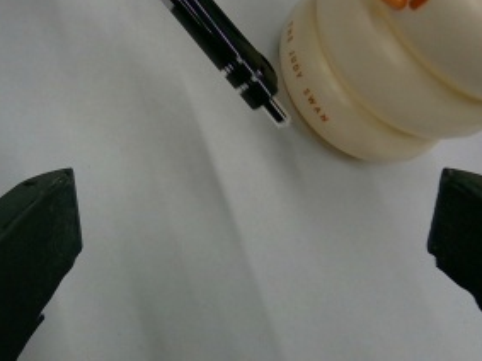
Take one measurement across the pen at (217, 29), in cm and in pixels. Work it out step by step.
Physical size ≈ 1.2 cm
Edge pixels: (200, 44), (229, 20)
Size in the image = sqrt((229 - 200)^2 + (44 - 20)^2) = 38 px
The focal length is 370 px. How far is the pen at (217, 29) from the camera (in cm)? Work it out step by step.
Distance = focal length * physical size / size in the image = 370 * 1.2 / 38 = 11.7 cm
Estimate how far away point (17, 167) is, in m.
0.134
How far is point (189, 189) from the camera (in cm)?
15.5
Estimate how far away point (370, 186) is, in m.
0.193
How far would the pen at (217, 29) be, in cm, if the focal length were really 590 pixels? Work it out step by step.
Distance = focal length * physical size / size in the image = 590 * 1.2 / 38 = 18.6 cm
